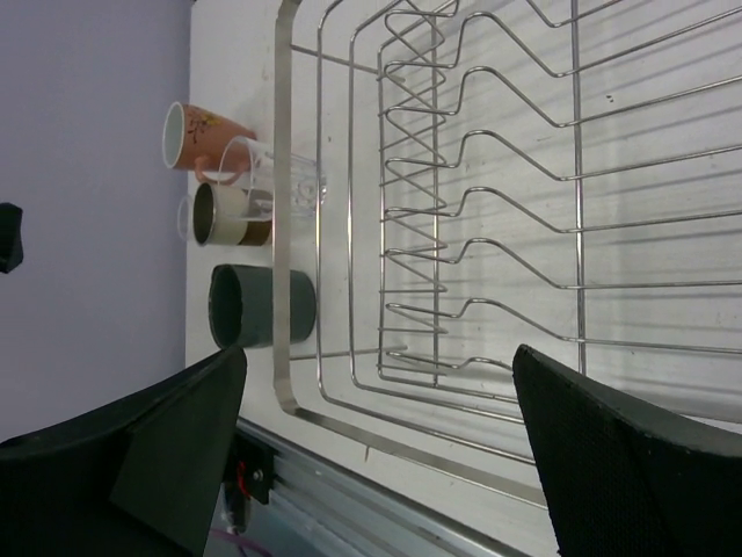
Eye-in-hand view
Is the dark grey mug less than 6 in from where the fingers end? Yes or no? No.
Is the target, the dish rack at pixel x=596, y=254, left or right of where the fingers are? Right.
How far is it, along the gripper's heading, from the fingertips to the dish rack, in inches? About 4.1 in along the axis.
